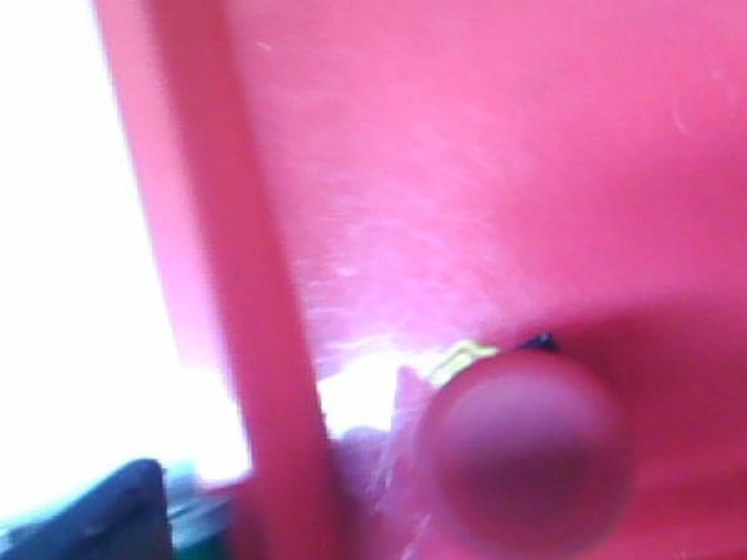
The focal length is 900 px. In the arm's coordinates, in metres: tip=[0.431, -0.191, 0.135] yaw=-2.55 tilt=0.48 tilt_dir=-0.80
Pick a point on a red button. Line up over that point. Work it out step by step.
Red button: at (527, 459)
Going straight down, the gripper lands at: (502, 487)
Error right in the picture ~ 0.005 m
Error up in the picture ~ 0.005 m
Picture right, in the arm's axes = (cos(yaw), sin(yaw)) = (cos(-2.55), sin(-2.55)) = (-0.830, -0.558)
Picture up, in the arm's axes = (-sin(yaw), cos(yaw)) = (0.558, -0.830)
Move = error right * picture right + error up * picture up = 0.005 * (-0.830, -0.558) + 0.005 * (0.558, -0.830) = (-0.001, -0.007) m
Target = tip + move = (0.431, -0.191) + (-0.001, -0.007) = (0.430, -0.198) m
Distance to move = sqrt((-0.001)**2 + (-0.007)**2) = 0.007 m
Lined up before the move (within 0.02 m)? 0.007 < 0.02, so yes
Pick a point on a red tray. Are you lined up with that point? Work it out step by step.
Red tray: at (613, 96)
Going straight down, the gripper lands at: (502, 487)
Error right in the picture ~ 0.026 m
Error up in the picture ~ 0.089 m
Picture right, in the arm's axes = (cos(yaw), sin(yaw)) = (cos(-2.55), sin(-2.55)) = (-0.830, -0.558)
Picture up, in the arm's axes = (-sin(yaw), cos(yaw)) = (0.558, -0.830)
Move = error right * picture right + error up * picture up = 0.026 * (-0.830, -0.558) + 0.089 * (0.558, -0.830) = (0.028, -0.088) m
Target = tip + move = (0.431, -0.191) + (0.028, -0.088) = (0.459, -0.279) m
Distance to move = sqrt(0.028**2 + (-0.088)**2) = 0.092 m
Lined up (within 0.02 m)? 0.092 >= 0.02, so no
